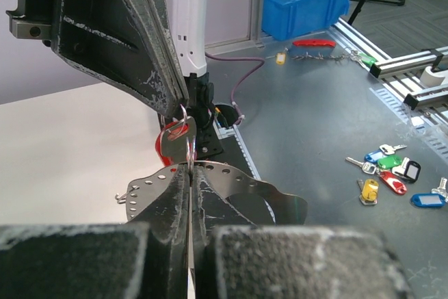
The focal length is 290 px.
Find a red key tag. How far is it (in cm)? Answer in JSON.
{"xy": [391, 180], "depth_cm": 51.5}
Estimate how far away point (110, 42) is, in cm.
16.1
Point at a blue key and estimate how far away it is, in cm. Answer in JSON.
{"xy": [427, 200], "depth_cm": 48.5}
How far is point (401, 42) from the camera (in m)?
2.204
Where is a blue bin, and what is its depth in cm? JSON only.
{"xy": [302, 11], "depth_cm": 80.6}
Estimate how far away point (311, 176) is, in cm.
54.3
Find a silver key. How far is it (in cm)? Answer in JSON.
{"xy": [369, 168], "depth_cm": 53.7}
